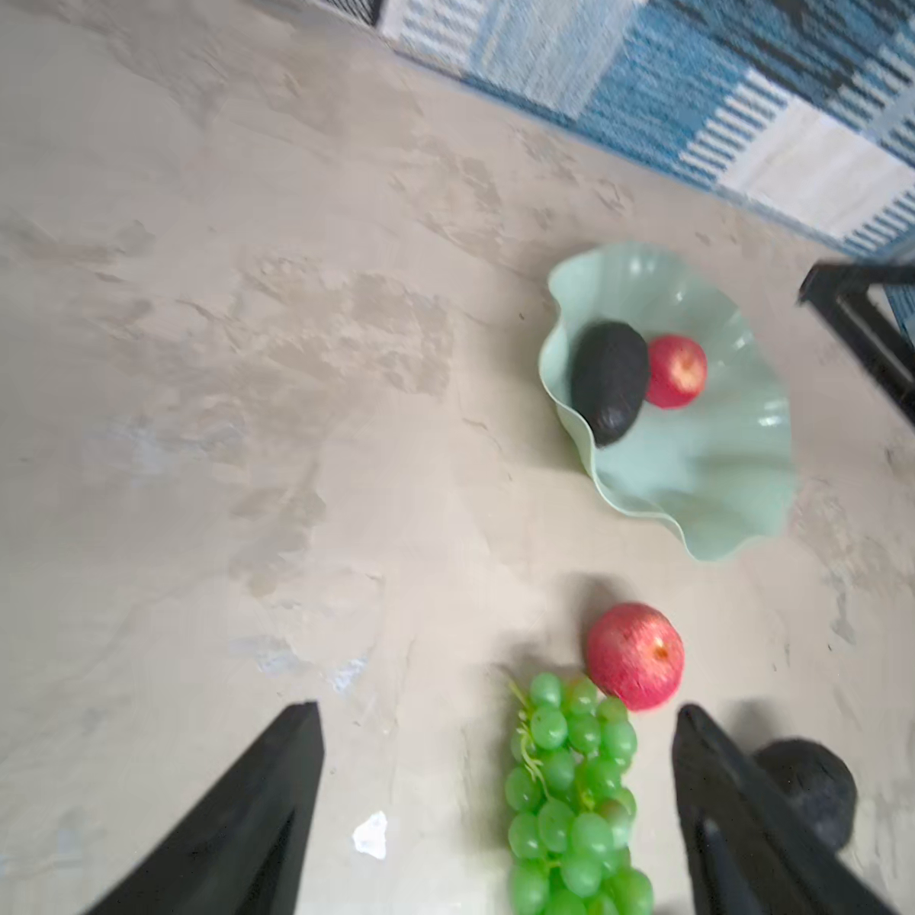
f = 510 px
Prompt: Suppose the dark avocado seen at (610, 360) moved straight down the image without any sideways drift. Would it end up in the right half of the frame?
Options: no | yes
Response: yes

Prompt: If the photo were flipped horizontally, which side would the dark avocado seen at (610, 360) be on, right or left?
Options: left | right
Response: left

